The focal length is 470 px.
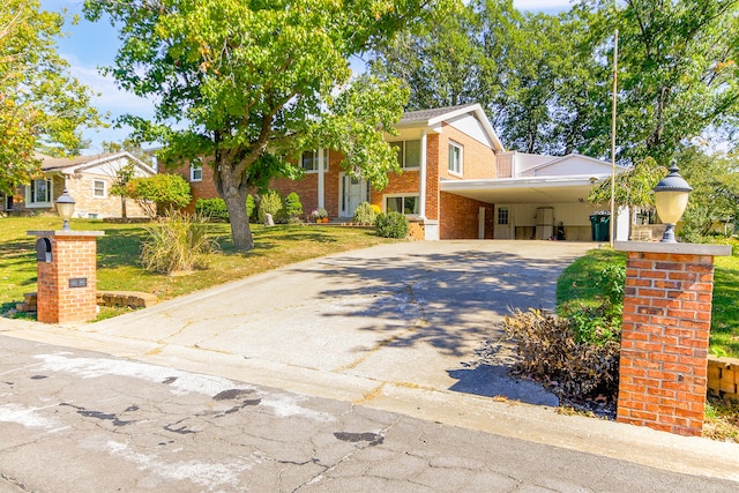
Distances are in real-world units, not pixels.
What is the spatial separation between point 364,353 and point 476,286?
3.70 metres

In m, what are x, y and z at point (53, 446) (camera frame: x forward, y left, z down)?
(3.41, 2.28, 1.44)

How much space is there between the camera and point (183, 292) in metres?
9.52

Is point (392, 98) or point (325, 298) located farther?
point (392, 98)

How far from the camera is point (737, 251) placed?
15648 mm

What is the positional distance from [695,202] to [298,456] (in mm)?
23376

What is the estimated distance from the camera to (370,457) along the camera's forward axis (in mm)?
3252

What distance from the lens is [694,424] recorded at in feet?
11.9

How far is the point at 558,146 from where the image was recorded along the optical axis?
3669cm

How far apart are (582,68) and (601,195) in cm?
1959

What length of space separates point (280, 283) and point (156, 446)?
22.0 ft

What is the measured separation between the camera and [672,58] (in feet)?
72.2

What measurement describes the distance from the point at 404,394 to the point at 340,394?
24.7 inches

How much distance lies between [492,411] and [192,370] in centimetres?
337

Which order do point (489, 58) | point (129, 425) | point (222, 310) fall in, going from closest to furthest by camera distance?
point (129, 425)
point (222, 310)
point (489, 58)

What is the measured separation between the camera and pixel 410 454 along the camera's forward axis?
3.31 meters

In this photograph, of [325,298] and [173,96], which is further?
[173,96]

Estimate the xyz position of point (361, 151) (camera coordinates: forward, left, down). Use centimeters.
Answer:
(1322, 21, -265)

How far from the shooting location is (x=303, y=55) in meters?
10.2

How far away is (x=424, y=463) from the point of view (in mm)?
3172

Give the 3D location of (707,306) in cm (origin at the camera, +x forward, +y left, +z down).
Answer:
(359, -257, 46)

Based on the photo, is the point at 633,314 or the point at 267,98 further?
the point at 267,98

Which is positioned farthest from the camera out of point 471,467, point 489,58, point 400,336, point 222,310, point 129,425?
point 489,58
